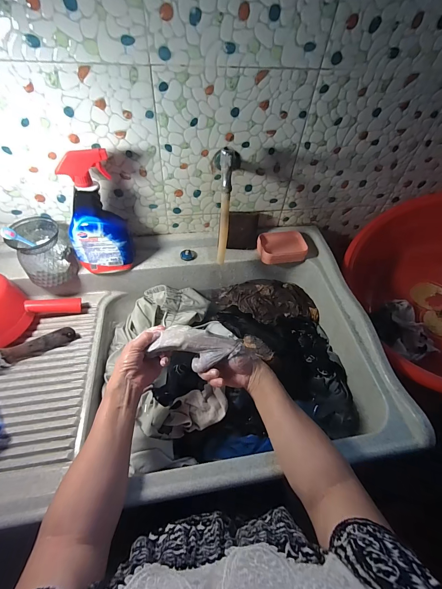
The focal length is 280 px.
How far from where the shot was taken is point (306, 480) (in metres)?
0.393

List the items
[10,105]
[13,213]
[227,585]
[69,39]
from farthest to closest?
[13,213], [10,105], [69,39], [227,585]

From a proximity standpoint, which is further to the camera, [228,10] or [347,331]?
[347,331]

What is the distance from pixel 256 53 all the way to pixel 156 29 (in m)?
0.165

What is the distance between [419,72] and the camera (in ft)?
1.756

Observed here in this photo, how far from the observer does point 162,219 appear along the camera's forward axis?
2.319ft

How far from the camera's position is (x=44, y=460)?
1.516 ft

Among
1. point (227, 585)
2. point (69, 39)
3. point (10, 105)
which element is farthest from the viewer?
point (10, 105)

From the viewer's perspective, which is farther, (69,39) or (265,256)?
(265,256)

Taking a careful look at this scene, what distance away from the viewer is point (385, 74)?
52.9 cm

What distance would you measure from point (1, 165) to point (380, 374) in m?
0.850

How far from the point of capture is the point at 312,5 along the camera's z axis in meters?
0.436

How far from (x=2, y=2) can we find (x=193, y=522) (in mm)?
781

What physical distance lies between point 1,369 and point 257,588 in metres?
0.581

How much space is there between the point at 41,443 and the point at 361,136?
87.7cm

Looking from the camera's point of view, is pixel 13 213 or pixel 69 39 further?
pixel 13 213

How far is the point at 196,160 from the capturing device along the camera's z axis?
0.601 metres

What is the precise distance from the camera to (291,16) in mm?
442

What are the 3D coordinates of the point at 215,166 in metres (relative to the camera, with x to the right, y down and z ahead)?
(-0.013, -0.283, 0.618)

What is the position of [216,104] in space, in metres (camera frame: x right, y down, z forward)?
(-0.008, -0.356, 0.523)

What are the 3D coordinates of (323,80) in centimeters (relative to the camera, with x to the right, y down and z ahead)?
(19.0, -39.7, 51.9)

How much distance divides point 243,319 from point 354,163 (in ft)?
1.509

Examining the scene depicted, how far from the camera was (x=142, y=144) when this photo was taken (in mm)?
557
